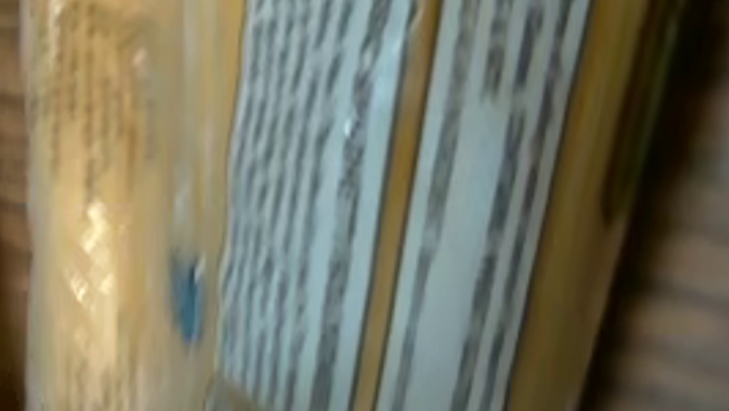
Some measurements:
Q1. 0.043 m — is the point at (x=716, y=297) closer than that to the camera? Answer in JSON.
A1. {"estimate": false}

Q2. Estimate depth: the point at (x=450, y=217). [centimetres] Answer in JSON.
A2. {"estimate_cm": 7.9}

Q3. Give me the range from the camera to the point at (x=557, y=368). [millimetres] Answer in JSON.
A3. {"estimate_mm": 86}

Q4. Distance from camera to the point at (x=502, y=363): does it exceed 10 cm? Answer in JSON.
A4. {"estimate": false}

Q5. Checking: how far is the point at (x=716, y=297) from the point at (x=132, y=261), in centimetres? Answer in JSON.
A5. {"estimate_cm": 6.9}

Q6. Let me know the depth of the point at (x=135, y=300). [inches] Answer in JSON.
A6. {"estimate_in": 4.5}

